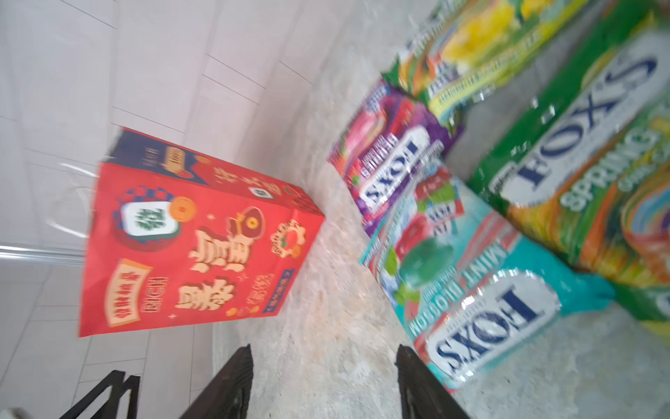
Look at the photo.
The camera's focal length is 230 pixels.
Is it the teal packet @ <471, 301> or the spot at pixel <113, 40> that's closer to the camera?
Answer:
teal packet @ <471, 301>
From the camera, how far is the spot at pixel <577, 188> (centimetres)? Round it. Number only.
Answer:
13
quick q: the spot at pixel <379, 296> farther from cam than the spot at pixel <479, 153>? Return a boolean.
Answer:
True
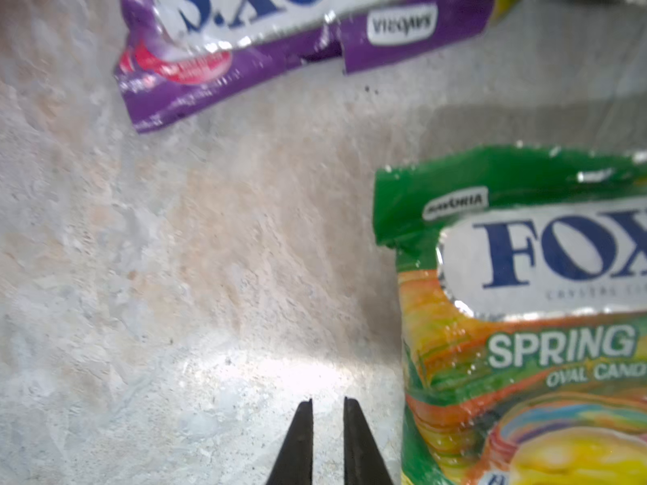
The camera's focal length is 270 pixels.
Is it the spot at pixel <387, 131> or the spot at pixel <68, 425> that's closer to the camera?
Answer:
spot at pixel <387, 131>
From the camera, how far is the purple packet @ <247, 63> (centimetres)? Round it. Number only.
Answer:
11
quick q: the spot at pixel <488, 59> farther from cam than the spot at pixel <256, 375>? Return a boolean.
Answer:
False
